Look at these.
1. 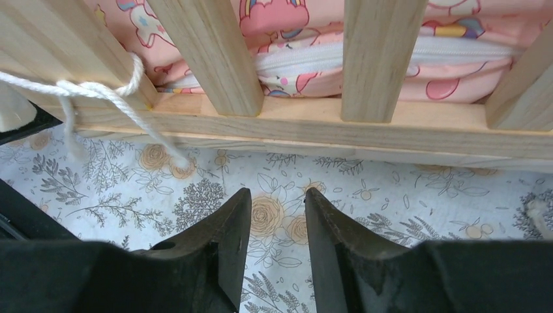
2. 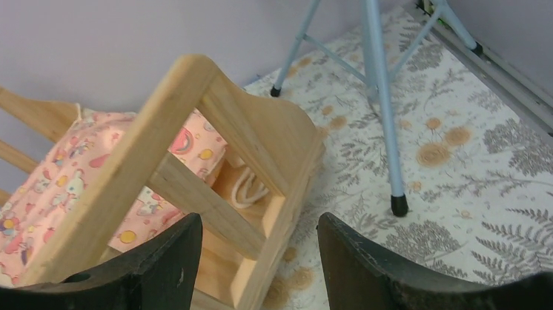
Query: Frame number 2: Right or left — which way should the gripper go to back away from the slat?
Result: right
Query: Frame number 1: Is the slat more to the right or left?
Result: right
